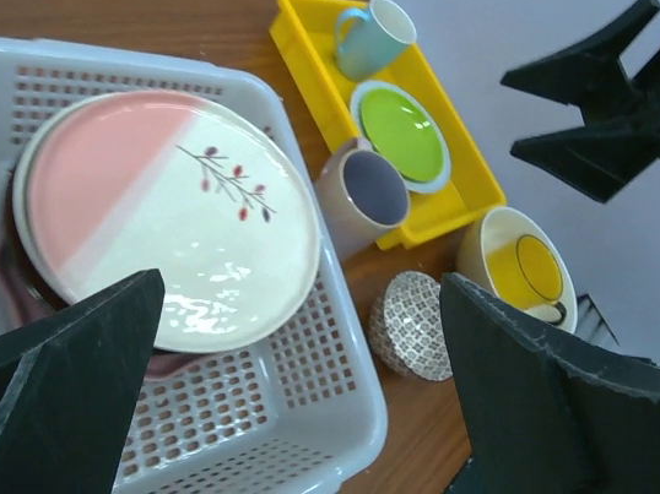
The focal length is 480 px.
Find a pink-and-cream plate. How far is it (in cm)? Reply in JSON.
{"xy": [172, 218], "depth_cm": 33.5}
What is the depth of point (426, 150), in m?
0.688
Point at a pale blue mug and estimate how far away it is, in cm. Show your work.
Position in the image: (373, 34)
Edge pixels: (335, 54), (409, 17)
Apparent size = sqrt((409 - 335)^2 + (54 - 17)^2) = 83 px
Real size ≈ 11.9 cm
Distance from the camera = focal length * real size / apparent size = 480 * 11.9 / 83 = 68.8 cm
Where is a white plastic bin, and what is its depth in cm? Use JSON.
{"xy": [295, 427], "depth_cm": 39.7}
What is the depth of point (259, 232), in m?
0.371
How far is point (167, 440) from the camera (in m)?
0.366
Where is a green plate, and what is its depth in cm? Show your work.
Position in the image: (402, 131)
Edge pixels: (364, 94), (441, 171)
Apparent size = sqrt((441 - 364)^2 + (171 - 94)^2) = 109 px
Real size ≈ 15.2 cm
Distance from the camera = focal length * real size / apparent size = 480 * 15.2 / 109 = 66.9 cm
